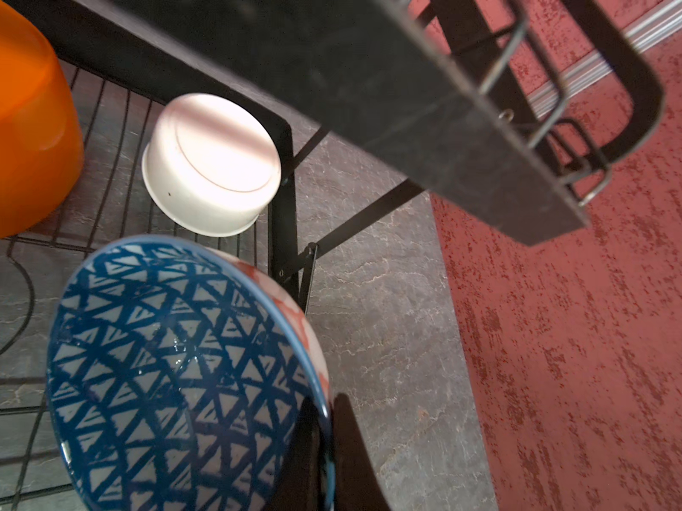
Which would the camera see as farther away: the spot at pixel (x=630, y=48) or the spot at pixel (x=38, y=494)? Answer in a sentence. -> Of the spot at pixel (x=630, y=48) and the spot at pixel (x=38, y=494), the more remote from the camera is the spot at pixel (x=38, y=494).
ok so the spot at pixel (x=239, y=229) and the spot at pixel (x=580, y=353), which one is further away from the camera in this shot
Answer in a sentence. -> From the camera's viewpoint, the farther of the spot at pixel (x=239, y=229) and the spot at pixel (x=580, y=353) is the spot at pixel (x=580, y=353).
I want the depth gap: how far behind the spot at pixel (x=228, y=339) is the spot at pixel (x=524, y=309)? Answer in metres. Answer in a sentence. -> The extra depth of the spot at pixel (x=524, y=309) over the spot at pixel (x=228, y=339) is 0.380 m.
what depth is the spot at pixel (x=418, y=224) at
Answer in metres. Answer in a sentence. -> From the lens, the spot at pixel (x=418, y=224) is about 0.558 m away.
How far is the spot at pixel (x=580, y=353) to the spot at pixel (x=524, y=309)? Answer in metres. Answer in a sentence. -> The straight-line distance between the spot at pixel (x=580, y=353) and the spot at pixel (x=524, y=309) is 0.091 m.
